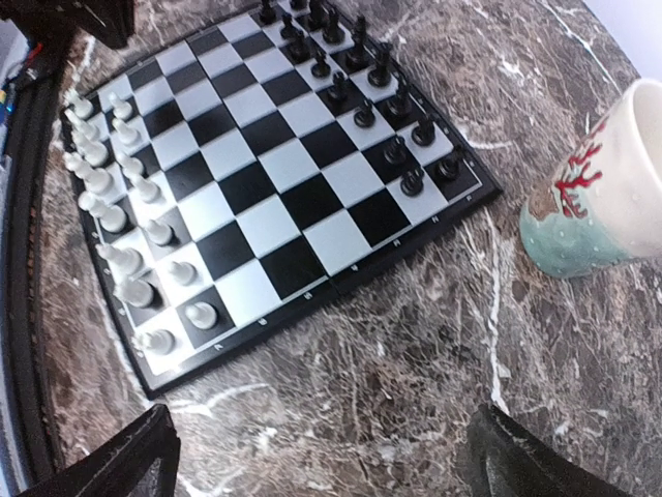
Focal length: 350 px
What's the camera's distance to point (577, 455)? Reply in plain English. I'd say 193 millimetres.
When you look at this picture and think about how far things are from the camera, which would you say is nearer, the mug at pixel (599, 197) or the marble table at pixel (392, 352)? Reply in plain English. Looks like the mug.
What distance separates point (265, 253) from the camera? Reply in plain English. 220 millimetres from the camera.
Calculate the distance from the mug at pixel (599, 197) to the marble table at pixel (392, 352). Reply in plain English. Around 155 millimetres.
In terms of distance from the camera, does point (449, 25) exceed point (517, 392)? yes
